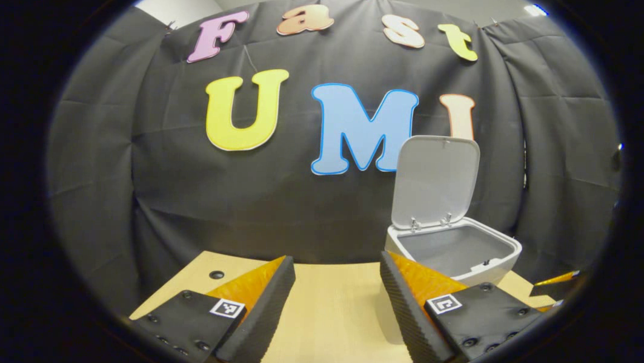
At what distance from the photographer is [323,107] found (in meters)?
0.64

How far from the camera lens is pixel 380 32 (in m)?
0.60

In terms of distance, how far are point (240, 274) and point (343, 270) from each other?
1.277 feet

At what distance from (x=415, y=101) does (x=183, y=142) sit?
96.5 centimetres

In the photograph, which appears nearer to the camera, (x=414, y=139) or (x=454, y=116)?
(x=414, y=139)

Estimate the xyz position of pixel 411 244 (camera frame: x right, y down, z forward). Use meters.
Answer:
(0.194, 0.161, 0.373)

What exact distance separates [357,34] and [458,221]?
2.926ft

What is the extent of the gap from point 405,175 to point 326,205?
360 mm

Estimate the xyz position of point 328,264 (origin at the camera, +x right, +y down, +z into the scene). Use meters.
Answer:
(0.023, 0.375, 0.710)

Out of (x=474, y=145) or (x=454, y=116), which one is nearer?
(x=474, y=145)

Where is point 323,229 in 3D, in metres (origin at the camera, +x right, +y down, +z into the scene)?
(0.005, 0.197, 0.688)

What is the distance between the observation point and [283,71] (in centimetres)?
62.5

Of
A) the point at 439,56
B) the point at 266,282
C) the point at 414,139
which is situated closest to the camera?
the point at 266,282

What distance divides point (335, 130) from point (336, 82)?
0.697ft

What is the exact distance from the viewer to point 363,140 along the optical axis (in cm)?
65.1

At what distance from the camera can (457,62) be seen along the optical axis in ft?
1.99

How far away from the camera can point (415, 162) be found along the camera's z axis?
366 millimetres

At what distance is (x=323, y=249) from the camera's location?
27.50 inches

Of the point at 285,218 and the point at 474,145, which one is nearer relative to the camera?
the point at 474,145

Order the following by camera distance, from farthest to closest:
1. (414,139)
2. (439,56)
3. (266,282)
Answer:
(439,56) > (414,139) > (266,282)

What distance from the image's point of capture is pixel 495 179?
659 millimetres

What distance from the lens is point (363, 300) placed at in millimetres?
473

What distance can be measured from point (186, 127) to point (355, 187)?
0.74 m
